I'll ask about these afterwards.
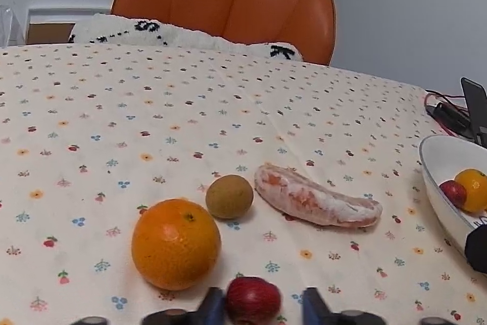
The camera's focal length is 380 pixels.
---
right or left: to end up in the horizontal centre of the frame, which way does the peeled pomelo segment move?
left
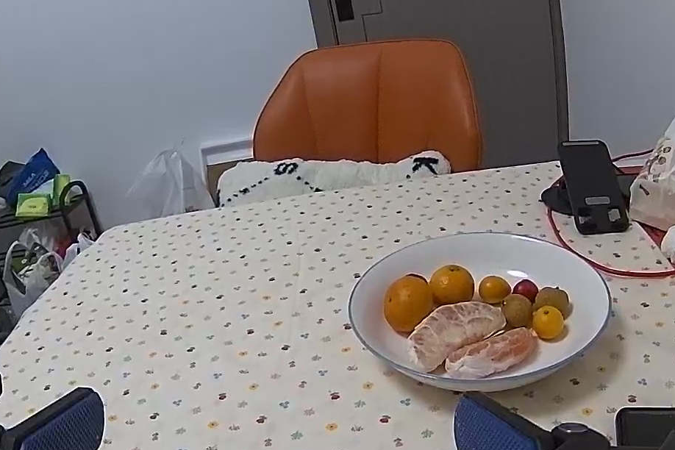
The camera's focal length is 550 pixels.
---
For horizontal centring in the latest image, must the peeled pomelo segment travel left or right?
left
